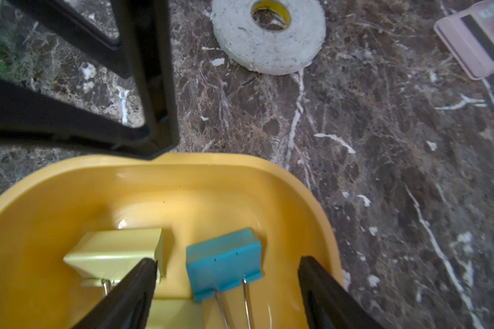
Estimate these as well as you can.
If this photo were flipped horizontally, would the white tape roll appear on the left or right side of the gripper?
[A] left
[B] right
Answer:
A
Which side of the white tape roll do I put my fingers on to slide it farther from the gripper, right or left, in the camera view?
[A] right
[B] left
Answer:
B
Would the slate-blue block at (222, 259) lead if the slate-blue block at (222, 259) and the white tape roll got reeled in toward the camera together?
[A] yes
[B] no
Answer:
A
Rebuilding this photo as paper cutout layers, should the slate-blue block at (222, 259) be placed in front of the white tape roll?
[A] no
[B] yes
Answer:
B
